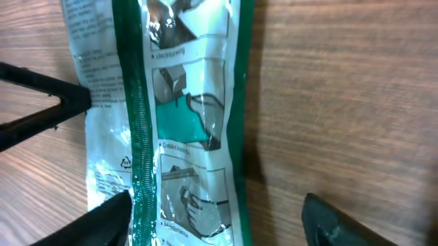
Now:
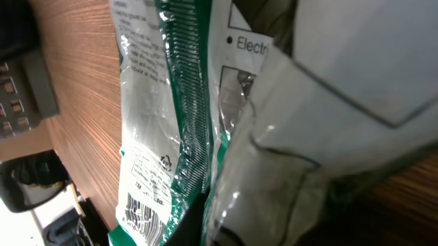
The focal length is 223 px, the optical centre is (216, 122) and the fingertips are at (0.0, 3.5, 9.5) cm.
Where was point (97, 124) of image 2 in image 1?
[28, 151]
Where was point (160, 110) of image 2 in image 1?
[115, 126]
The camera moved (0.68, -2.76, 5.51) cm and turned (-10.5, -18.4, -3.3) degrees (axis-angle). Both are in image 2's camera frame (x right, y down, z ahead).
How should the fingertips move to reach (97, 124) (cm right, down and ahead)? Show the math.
Match in image 1: (28, 151)
Lens distortion: small
Without the rotation = (28, 151) rotated by (10.5, 18.4, 3.3) degrees = (127, 101)
Shift in x = 127 − 97 = 30 px
Pixels from centre = 127 − 216 = -89 px
Depth = (focal length × move right − pixels from centre × move ahead) ÷ shift = (223 × 0.68 − (-89) × 5.51) ÷ 30 = (151.64 − (-490.39)) ÷ 30 = 642.03 ÷ 30 = 21.4 cm
Right of the camera ≈ -11.6 cm
Down from the camera ≈ 0.1 cm
From the fingertips = (right, down, depth) − fingertips = (-11.6, 0.1, 21.4) − (0.0, 3.5, 9.5) = (-11.6, -3.4, 11.9) cm
Would closing now pinch that exact spot? no
